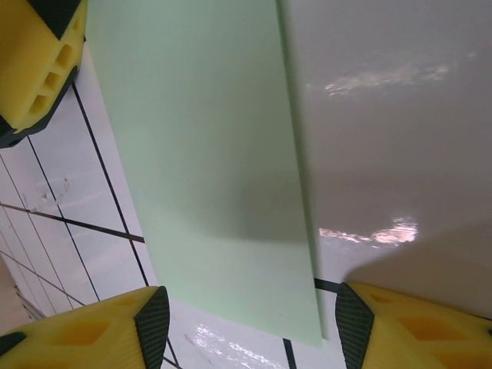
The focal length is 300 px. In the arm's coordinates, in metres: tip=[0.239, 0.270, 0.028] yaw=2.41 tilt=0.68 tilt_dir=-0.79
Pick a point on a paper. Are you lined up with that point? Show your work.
Paper: at (207, 169)
Spot straight below the gripper: (283, 269)
Gap right in the image ≈ -0.032 m
Gap up in the image ≈ 0.030 m
Image right, in the arm's axes = (cos(yaw), sin(yaw)) = (cos(2.41), sin(2.41)) = (-0.744, 0.668)
Image up, in the arm's axes = (-sin(yaw), cos(yaw)) = (-0.668, -0.744)
Move = gap right · image right + gap up · image up = -0.032 · (-0.744, 0.668) + 0.030 · (-0.668, -0.744) = (0.004, -0.044) m
Target = tip + move = (0.239, 0.270) + (0.004, -0.044) = (0.243, 0.226) m
Length of the move = √(0.004² + (-0.044)²) = 0.044 m
Lined up (within 0.02 m)? 0.044 ≥ 0.02, so no
